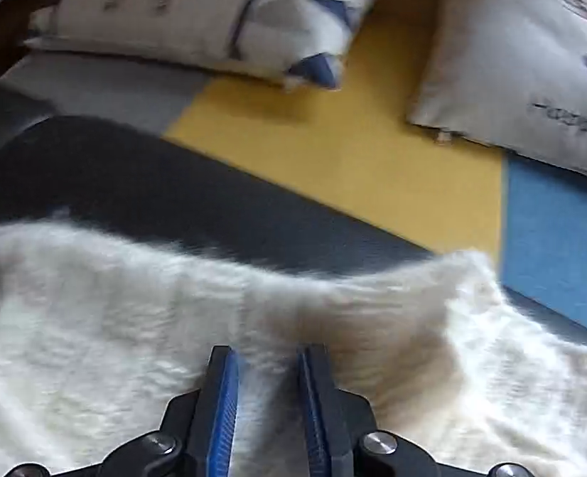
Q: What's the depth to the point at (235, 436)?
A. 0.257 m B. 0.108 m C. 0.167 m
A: B
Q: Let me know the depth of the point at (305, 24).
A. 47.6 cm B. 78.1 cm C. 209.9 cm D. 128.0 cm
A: A
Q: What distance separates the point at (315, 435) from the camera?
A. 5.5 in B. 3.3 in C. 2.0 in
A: B
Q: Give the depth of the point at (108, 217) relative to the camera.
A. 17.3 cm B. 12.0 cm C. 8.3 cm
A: A
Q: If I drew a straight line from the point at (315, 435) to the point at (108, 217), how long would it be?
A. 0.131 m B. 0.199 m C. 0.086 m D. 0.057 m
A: A
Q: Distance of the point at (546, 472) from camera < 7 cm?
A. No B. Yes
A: A
